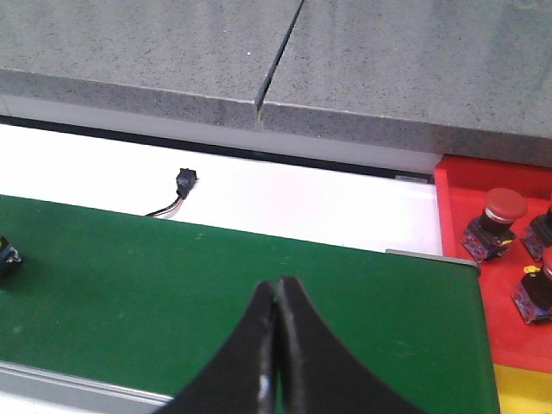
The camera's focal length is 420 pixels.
[request] Hey, how wide's the red button at column 504, row 203, in mm? Tell me briefly.
[reply] The red button at column 504, row 203: about 36mm.
[request] How much distance separates the camera from the red tray, in mm? Answer in a sentence.
[reply] The depth is 382mm.
[request] how far away is the red tray at column 520, row 345 from the red button at column 504, row 203
[mm] Answer in a sentence.
[reply] That's roughly 128mm.
